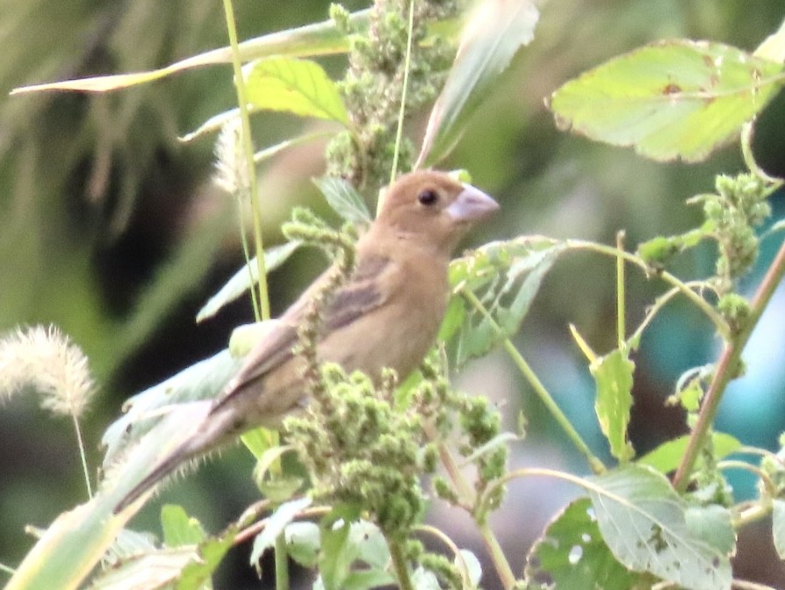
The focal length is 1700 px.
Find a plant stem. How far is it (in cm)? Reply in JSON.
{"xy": [537, 387], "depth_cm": 43.5}
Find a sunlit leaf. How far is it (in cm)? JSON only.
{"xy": [248, 52], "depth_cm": 48.1}
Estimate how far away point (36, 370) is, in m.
0.45
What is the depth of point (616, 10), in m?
0.68
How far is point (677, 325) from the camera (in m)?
0.72
